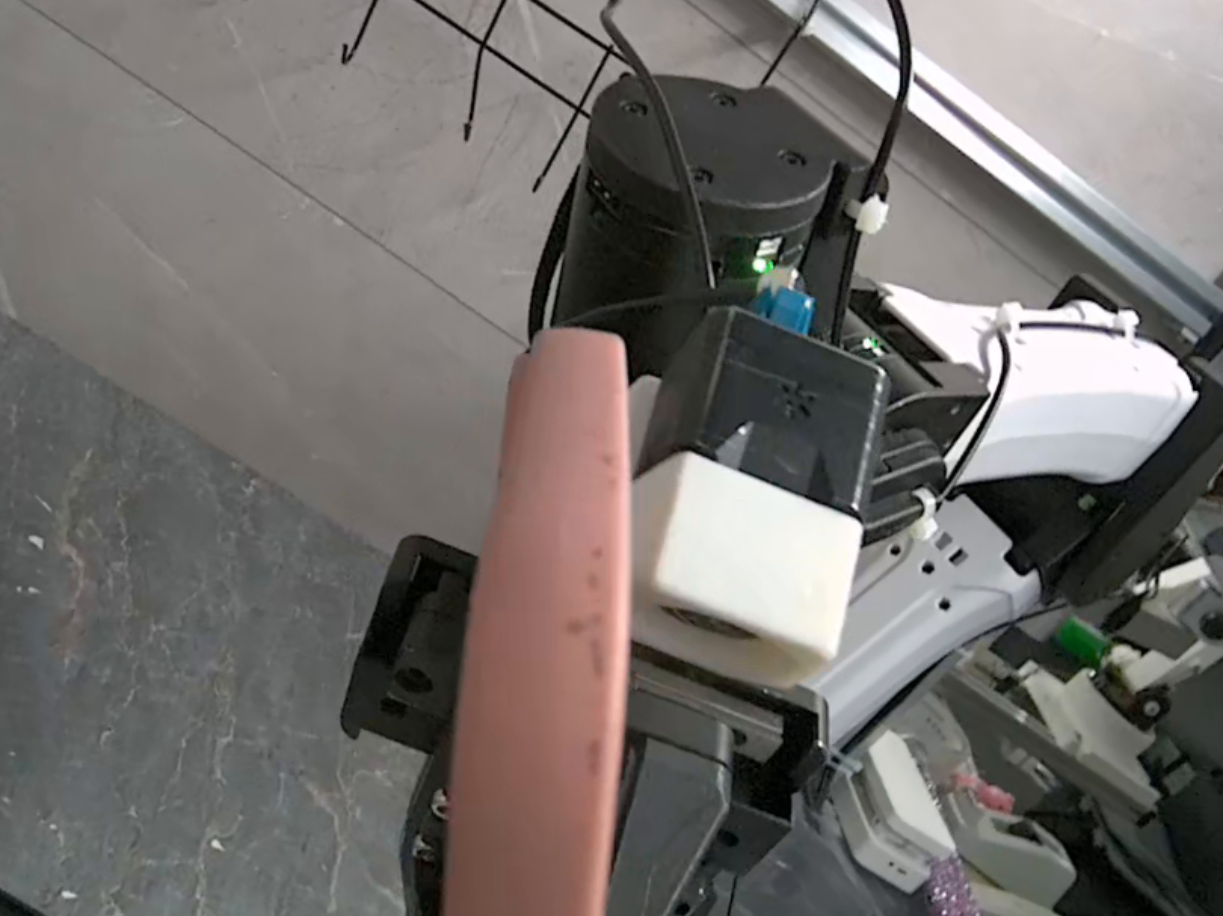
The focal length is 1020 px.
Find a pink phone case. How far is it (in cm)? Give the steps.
Location: (541, 694)
Endpoints: (448, 832), (610, 848)
Size in pixels = sqrt((610 - 448)^2 + (848 - 832)^2) = 163 px
Physical size ≈ 1.1 cm
Depth = focal length * physical size / size in pixels = 1020 * 1.1 / 163 = 6.9 cm
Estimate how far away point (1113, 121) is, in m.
0.659
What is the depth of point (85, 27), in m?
0.711
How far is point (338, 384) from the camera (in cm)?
80.2
